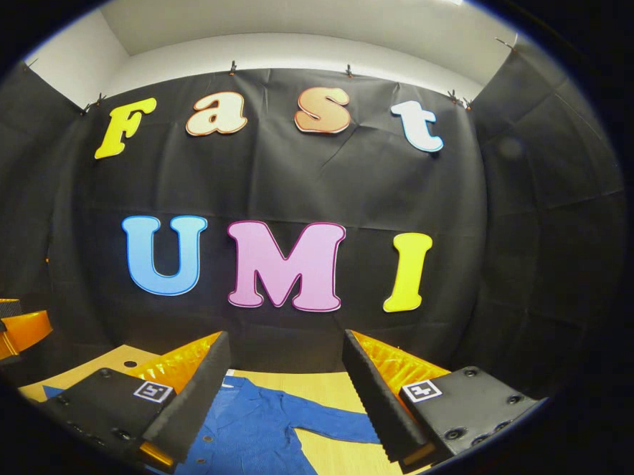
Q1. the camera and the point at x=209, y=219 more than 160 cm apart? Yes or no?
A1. No.

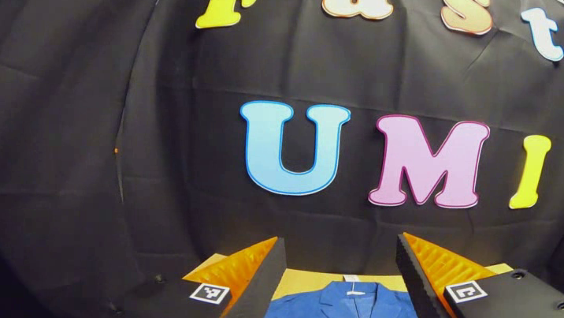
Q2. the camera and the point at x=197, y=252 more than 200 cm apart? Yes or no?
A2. No.

